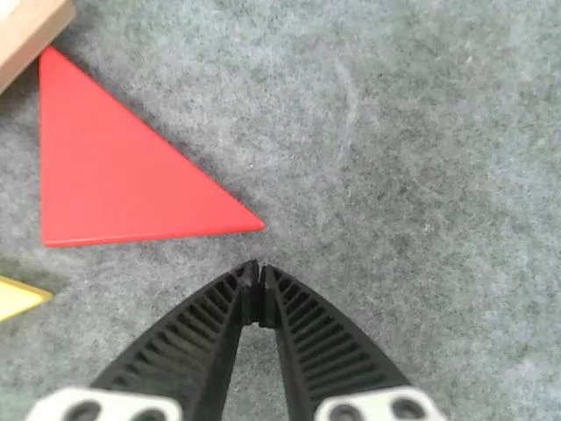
The surface at x=361, y=370 sits 8 centimetres from the camera.
By my estimate, the surface at x=265, y=81 is 14 centimetres from the camera.
The z-distance from the camera to the surface at x=495, y=309 is 15 centimetres.
Looking through the camera, the surface at x=246, y=374 is about 13 centimetres away.
The surface at x=372, y=356 sits 9 centimetres from the camera.
The surface at x=320, y=160 is at a depth of 14 centimetres.
The range from the camera to the surface at x=100, y=90 is 13 centimetres.
